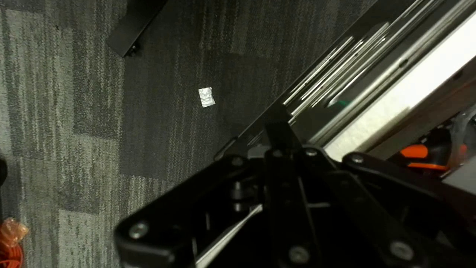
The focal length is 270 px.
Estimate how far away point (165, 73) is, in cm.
97.9
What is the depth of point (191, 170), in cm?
106.3
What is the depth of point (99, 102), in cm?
102.6
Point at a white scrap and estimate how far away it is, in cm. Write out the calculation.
Position in the image: (206, 98)
Edges: (204, 88), (209, 106)
Size in the image = √((209 - 204)² + (106 - 88)²) = 19 px
Real size ≈ 6.7 cm
Depth = focal length × real size / size in the image = 270 × 6.7 / 19 = 95.2 cm
